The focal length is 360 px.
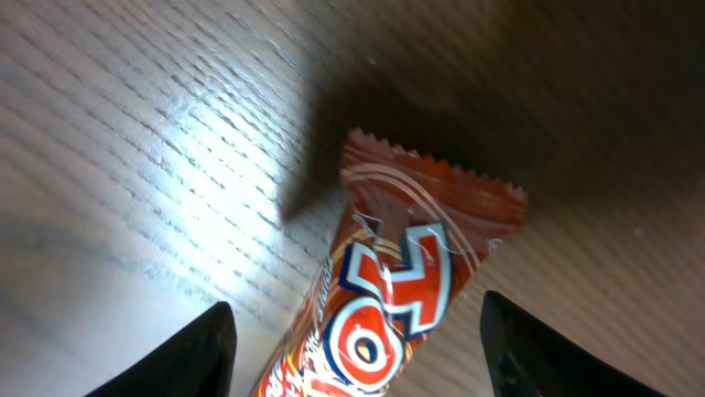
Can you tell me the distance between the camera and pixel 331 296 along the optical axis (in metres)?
0.10

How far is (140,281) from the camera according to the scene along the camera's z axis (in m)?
0.13

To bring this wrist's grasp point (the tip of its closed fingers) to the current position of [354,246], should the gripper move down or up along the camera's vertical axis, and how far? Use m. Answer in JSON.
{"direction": "up", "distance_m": 0.022}

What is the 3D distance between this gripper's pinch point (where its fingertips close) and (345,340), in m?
0.009

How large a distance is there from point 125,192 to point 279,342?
0.253ft

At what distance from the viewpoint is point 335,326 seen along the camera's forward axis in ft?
0.33

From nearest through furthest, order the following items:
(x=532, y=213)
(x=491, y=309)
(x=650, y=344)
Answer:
(x=491, y=309)
(x=532, y=213)
(x=650, y=344)

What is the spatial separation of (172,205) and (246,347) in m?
0.07

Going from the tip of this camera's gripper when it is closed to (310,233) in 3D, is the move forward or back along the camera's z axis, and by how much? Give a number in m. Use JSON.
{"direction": "forward", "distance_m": 0.023}

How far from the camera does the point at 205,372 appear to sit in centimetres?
7.9

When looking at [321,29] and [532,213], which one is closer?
[321,29]

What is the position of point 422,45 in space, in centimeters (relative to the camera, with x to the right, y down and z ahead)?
(1.9, -3.8, 9.0)

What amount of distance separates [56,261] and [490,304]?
144 millimetres

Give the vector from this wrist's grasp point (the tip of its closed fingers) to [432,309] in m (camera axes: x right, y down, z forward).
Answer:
(0.022, -0.005, 0.001)

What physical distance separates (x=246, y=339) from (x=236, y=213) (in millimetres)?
58

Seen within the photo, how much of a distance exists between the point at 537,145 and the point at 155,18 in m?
0.11

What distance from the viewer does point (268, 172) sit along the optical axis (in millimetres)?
108

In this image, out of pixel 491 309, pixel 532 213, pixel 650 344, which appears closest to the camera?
pixel 491 309

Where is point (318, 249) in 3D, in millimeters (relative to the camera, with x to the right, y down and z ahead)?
(-10, 18, 121)

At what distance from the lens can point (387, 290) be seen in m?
0.10

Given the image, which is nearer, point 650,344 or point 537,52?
point 537,52

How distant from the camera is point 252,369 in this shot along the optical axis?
0.491 ft

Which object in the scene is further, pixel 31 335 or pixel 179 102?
pixel 31 335

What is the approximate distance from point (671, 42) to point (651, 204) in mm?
48

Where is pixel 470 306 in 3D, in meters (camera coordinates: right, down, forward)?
(0.045, 0.040, 0.130)

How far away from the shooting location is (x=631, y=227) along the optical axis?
0.11 m

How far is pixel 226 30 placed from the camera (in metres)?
0.09
